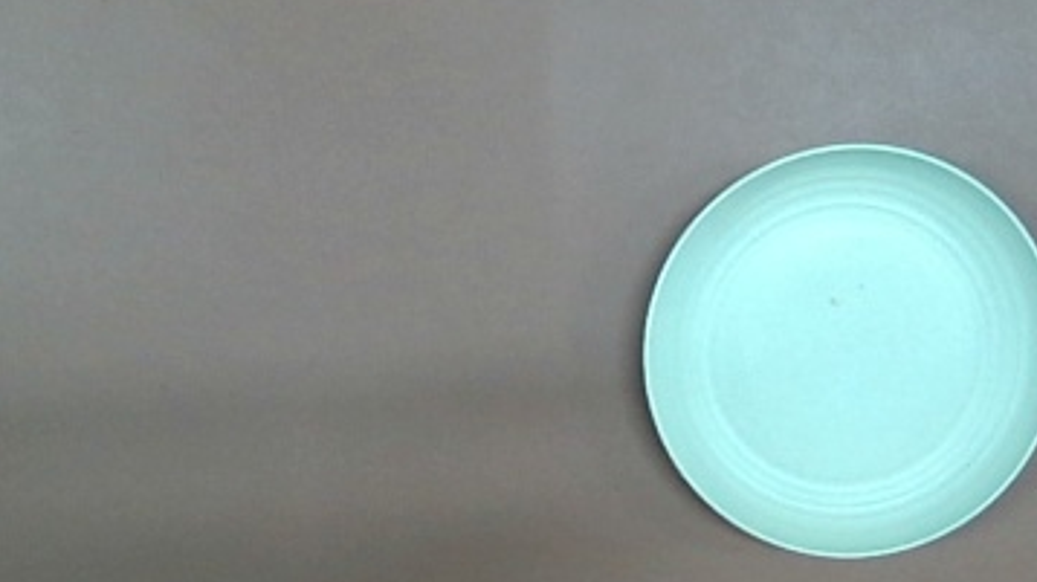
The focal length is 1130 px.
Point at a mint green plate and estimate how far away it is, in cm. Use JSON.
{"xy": [855, 340], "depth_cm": 61.4}
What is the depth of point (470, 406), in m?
0.63
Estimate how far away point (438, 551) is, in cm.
64.5
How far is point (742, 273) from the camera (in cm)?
60.9
